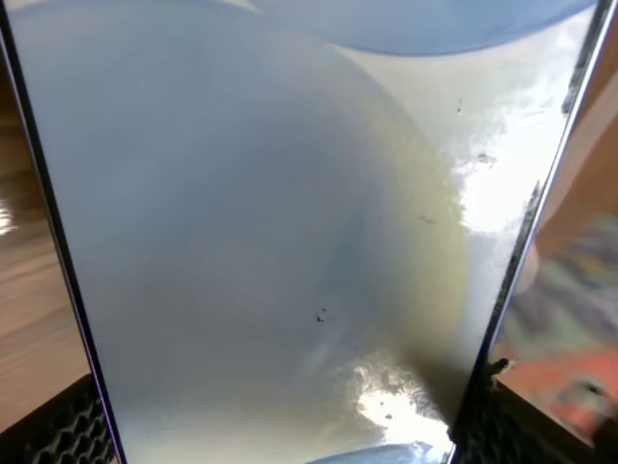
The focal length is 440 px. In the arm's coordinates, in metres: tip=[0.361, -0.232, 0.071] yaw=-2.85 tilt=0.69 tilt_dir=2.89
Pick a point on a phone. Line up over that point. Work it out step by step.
Phone: pixel (298, 148)
Spot straight below the gripper: (264, 397)
Error right in the image ≈ 0.011 m
Error up in the image ≈ 0.055 m
Image right, in the arm's axes = (cos(yaw), sin(yaw)) = (cos(-2.85), sin(-2.85)) = (-0.958, -0.287)
Image up, in the arm's axes = (-sin(yaw), cos(yaw)) = (0.287, -0.958)
Move = error right × image right + error up × image up = 0.011 × (-0.958, -0.287) + 0.055 × (0.287, -0.958) = (0.005, -0.056) m
Target = tip + move = (0.361, -0.232) + (0.005, -0.056) = (0.366, -0.288) m
Distance to move = √(0.005² + (-0.056)²) = 0.056 m
Already lined up (within 0.02 m)? 0.056 ≥ 0.02, so no
